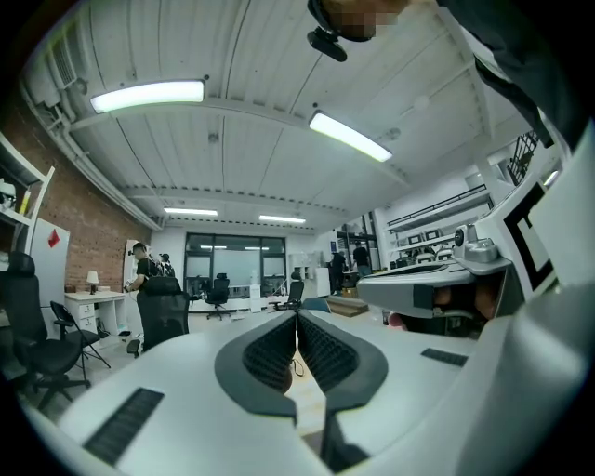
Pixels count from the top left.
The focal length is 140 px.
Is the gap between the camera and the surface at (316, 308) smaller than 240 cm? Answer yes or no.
Yes
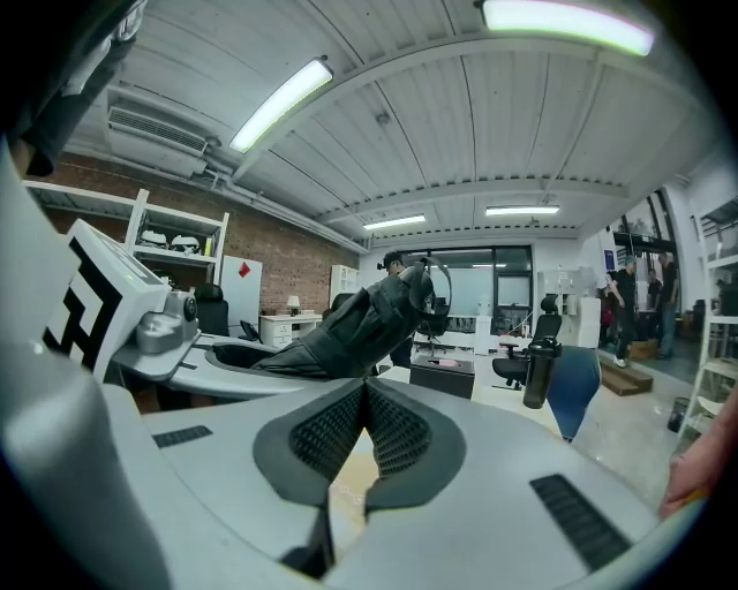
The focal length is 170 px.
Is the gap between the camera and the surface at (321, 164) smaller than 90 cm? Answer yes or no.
No
